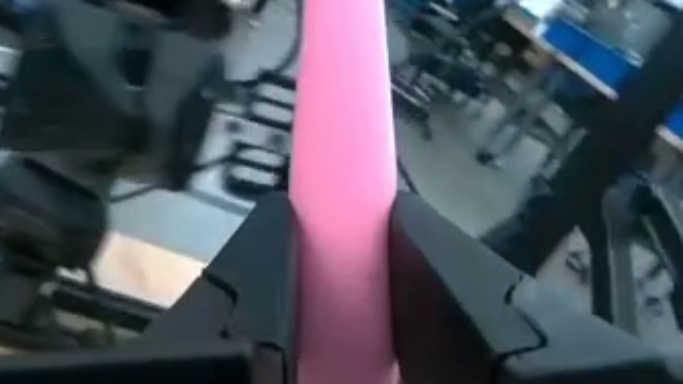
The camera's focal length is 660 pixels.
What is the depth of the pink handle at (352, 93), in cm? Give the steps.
True size ≈ 1.4 cm
Edges: (297, 93), (389, 93)
Size in the image = 389 - 297 = 92 px
Distance from the camera = focal length × true size / size in the image = 660 × 1.4 / 92 = 10.0 cm
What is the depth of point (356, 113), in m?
0.10
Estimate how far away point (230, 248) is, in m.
0.08
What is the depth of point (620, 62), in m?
4.14
